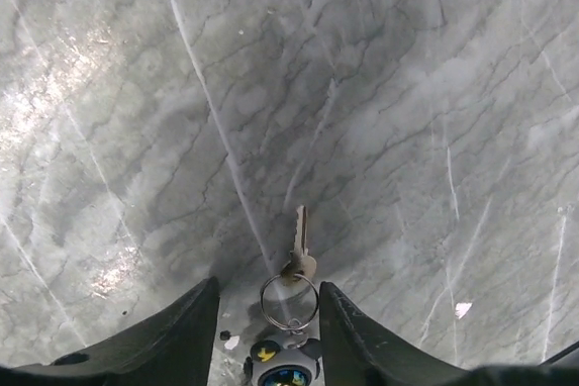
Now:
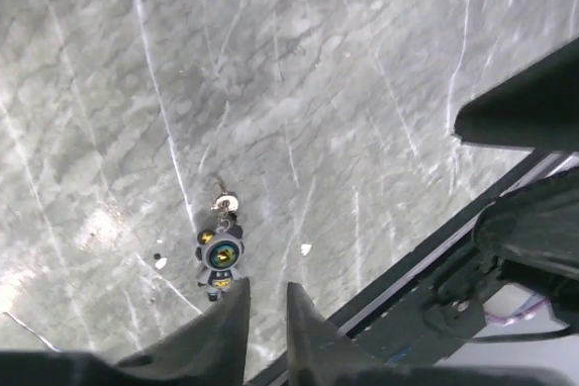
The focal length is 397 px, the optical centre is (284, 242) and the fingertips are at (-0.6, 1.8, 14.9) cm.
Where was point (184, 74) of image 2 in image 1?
[248, 37]
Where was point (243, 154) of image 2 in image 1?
[361, 172]
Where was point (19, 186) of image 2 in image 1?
[5, 256]
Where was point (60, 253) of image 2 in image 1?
[83, 339]
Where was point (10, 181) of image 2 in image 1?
out of view
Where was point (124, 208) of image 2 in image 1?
[167, 274]
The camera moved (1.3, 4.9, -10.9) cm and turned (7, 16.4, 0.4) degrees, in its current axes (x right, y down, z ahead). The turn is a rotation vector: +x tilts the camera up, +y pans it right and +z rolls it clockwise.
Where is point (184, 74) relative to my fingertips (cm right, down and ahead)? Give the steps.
Match in image 1: (248, 37)
Lens distortion: small
Corrected for the turn = (248, 37) rotated by (-7, -16.4, -0.4) degrees = (131, 84)
Disparity in x = 131 − 184 = -53 px
Pixels from centre = 131 − 284 = -153 px
Depth = (focal length × move right − pixels from centre × move ahead) ÷ disparity = (397 × 1.3 − (-153) × (-10.9)) ÷ (-53) = (516.1 − 1667.7) ÷ (-53) = -1151.6 ÷ (-53) = 21.7 cm
Right of the camera = (x − centre x) × depth ÷ focal length = (184 − 284) × 21.7 ÷ 397 = -5.5 cm
Down from the camera = (y − centre y) × depth ÷ focal length = (74 − 242) × 21.7 ÷ 397 = -9.2 cm
From the fingertips = (right, down, depth) − fingertips = (-5.5, -9.2, 21.7) − (-0.6, 1.8, 14.9) = (-4.9, -11.0, 6.8) cm
Between the fingers? no
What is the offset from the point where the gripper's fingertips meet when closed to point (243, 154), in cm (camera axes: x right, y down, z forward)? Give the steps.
Match in image 1: (361, 172)
Lens distortion: small
Corrected for the turn = (361, 172) rotated by (-7, -16.4, -0.4) degrees = (246, 222)
Disparity in y = 222 − 154 = 68 px
Pixels from centre = 222 − 242 = -20 px
Depth = (focal length × move down − pixels from centre × move ahead) ÷ disparity = (397 × 4.9 − (-20) × (-10.9)) ÷ 68 = (1945.3 − 218) ÷ 68 = 1727.3 ÷ 68 = 25.4 cm
Right of the camera = (x − centre x) × depth ÷ focal length = (243 − 284) × 25.4 ÷ 397 = -2.6 cm
Down from the camera = (y − centre y) × depth ÷ focal length = (154 − 242) × 25.4 ÷ 397 = -5.6 cm
From the fingertips = (right, down, depth) − fingertips = (-2.6, -5.6, 25.4) − (-0.6, 1.8, 14.9) = (-2.0, -7.4, 10.5) cm
Between the fingers? no
